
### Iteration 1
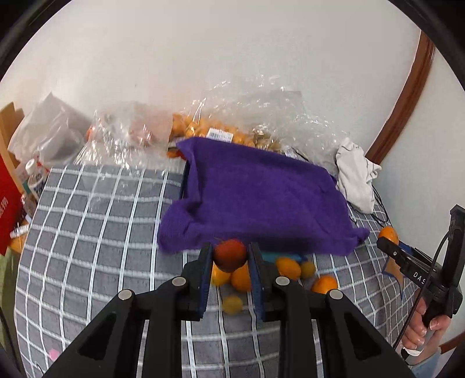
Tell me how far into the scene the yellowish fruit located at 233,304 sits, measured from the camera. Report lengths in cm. Around 18.4 centimeters.
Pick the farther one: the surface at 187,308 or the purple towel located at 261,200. The purple towel located at 261,200.
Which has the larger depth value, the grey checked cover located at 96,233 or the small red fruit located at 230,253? The grey checked cover.
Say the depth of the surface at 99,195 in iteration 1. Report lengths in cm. Around 23.6 centimeters.
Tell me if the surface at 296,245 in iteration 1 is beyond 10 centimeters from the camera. Yes.

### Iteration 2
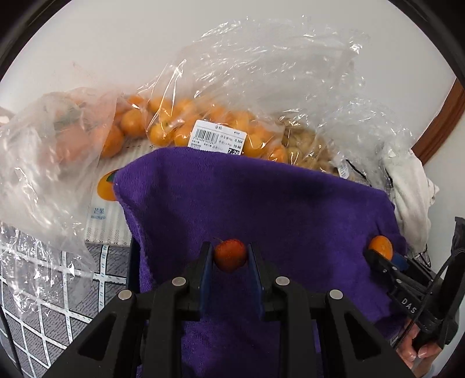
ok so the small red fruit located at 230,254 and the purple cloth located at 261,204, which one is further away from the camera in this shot The purple cloth.
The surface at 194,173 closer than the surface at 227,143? Yes.
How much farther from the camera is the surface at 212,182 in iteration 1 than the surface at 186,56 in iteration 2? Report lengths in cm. 17.0 centimeters.
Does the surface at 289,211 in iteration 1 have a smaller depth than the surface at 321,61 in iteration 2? No.
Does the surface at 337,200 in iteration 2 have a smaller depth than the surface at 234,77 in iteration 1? Yes.
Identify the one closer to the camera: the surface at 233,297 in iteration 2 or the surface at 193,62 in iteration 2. The surface at 233,297 in iteration 2.
